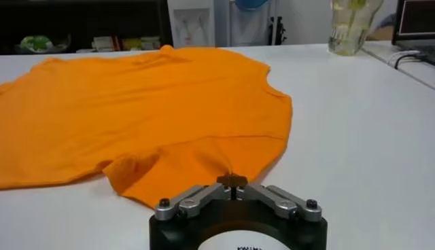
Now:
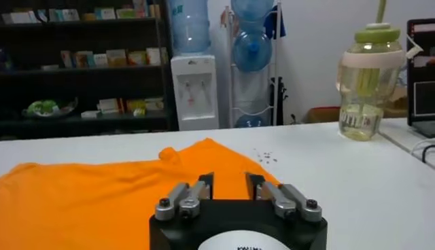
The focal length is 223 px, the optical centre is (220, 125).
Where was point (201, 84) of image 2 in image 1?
[198, 20]
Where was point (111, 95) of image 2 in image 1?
[106, 33]
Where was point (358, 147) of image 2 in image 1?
[342, 60]
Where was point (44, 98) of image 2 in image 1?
[35, 34]
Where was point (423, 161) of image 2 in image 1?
[396, 68]
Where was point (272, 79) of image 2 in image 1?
[272, 18]
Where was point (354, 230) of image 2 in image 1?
[325, 106]
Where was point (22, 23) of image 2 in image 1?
out of view
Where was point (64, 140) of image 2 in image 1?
[72, 56]
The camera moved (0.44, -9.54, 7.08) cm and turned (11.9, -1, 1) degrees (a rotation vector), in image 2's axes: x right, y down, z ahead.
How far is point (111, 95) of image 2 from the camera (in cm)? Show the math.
In image 1: (106, 33)
Lens distortion: small
With the camera's turn undone = (106, 33) rotated by (-11.9, 1, -1) degrees = (116, 86)
Parallax in y = 86 - 95 = -9 px, too small to triangulate
Depth ≈ 191.6 cm
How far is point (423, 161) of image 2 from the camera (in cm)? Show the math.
In image 1: (396, 68)
Lens distortion: small
With the camera's turn undone = (396, 68) rotated by (-11.9, 1, -1) degrees = (396, 112)
Parallax in y = 112 - 161 = -49 px
Pixels from centre = 112 - 125 = -13 px
Depth = (focal length * move down - pixels from centre * move ahead) / parallax = (223 * (-9.54) - (-13) * 7.08) / (-49) = (-2127.42 - (-92.04)) / (-49) = -2035.38 / (-49) = 41.5 cm
